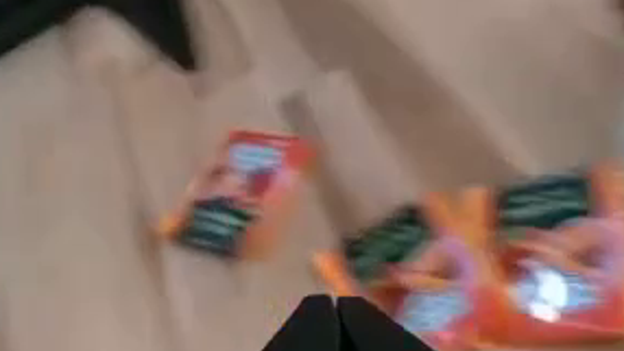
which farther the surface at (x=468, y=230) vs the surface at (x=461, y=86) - the surface at (x=461, y=86)
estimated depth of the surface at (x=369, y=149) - 36 cm
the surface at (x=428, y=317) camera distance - 29 cm
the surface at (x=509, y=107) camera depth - 35 cm
